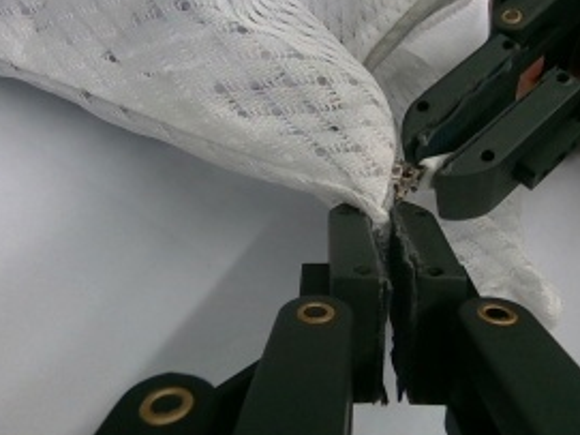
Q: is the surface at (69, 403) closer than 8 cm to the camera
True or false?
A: false
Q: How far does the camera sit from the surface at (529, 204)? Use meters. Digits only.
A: 0.189
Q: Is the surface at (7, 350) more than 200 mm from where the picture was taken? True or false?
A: false
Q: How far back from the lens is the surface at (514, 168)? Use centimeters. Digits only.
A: 12.8
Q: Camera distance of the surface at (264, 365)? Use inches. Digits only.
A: 2.4
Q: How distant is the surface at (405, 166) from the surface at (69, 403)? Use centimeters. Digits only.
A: 10.1
